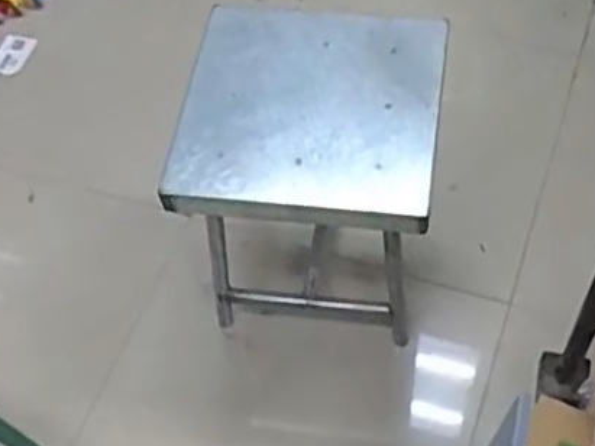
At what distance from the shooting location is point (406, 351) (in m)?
1.478

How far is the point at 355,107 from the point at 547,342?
0.523 m

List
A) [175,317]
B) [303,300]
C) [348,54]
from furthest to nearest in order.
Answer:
[175,317], [303,300], [348,54]

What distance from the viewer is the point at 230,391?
1.507m

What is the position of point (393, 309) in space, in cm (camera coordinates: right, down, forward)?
(15.6, 14.1, 141.9)

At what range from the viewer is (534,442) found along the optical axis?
1.297m

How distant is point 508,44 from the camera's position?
1.808 metres

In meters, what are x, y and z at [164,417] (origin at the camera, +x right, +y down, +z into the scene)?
(-0.230, 0.337, 1.504)

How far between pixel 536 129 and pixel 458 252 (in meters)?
0.280

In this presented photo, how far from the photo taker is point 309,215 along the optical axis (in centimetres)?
114.5

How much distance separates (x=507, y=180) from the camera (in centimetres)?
150.3

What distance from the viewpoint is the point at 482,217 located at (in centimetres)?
152.8

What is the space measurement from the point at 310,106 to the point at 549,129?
2.077 feet

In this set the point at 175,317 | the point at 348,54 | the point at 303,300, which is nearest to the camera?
the point at 348,54

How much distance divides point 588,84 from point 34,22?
130.3 cm

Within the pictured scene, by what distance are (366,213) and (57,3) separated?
4.272 ft

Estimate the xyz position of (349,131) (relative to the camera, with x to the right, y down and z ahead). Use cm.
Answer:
(7.1, -12.4, 119.4)

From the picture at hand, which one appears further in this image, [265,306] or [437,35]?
[265,306]

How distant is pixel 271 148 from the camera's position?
3.985 ft

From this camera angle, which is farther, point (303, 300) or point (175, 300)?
point (175, 300)

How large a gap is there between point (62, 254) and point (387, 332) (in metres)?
0.704

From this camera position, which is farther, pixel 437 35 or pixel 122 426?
pixel 122 426

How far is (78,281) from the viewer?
1.774 metres
